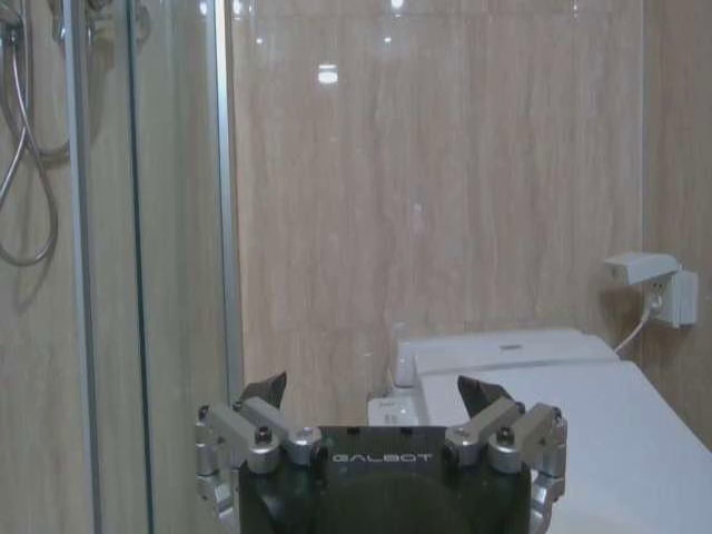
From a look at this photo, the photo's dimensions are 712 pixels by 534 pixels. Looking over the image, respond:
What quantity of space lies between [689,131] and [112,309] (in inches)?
47.17

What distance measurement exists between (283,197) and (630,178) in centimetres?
91.2

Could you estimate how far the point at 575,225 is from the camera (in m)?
0.938

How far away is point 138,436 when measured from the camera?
1.616 feet

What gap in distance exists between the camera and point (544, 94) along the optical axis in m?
0.944

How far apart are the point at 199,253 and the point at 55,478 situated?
1.924 feet

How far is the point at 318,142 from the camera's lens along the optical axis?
3.007 feet

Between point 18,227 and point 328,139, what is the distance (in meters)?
0.770

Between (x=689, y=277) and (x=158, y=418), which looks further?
(x=689, y=277)

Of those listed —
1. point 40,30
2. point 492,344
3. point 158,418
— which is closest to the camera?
point 158,418

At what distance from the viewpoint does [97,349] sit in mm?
440

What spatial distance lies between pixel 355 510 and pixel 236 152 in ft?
2.929

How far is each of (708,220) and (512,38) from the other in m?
0.553

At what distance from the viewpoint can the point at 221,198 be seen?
0.860 meters

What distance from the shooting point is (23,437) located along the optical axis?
0.888 meters

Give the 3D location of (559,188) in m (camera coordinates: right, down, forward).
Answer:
(0.535, -0.167, 0.940)

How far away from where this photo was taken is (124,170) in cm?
49.6

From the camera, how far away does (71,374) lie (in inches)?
35.28

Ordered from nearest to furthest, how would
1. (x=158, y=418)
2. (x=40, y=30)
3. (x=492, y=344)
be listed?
(x=158, y=418) → (x=492, y=344) → (x=40, y=30)

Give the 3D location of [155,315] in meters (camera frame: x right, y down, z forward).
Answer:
(-0.303, 0.048, 0.547)

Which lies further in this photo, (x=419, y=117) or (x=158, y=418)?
(x=419, y=117)

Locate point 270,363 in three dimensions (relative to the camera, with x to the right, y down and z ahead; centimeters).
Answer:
(-20.9, 16.6, 89.1)

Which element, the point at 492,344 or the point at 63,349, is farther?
the point at 63,349
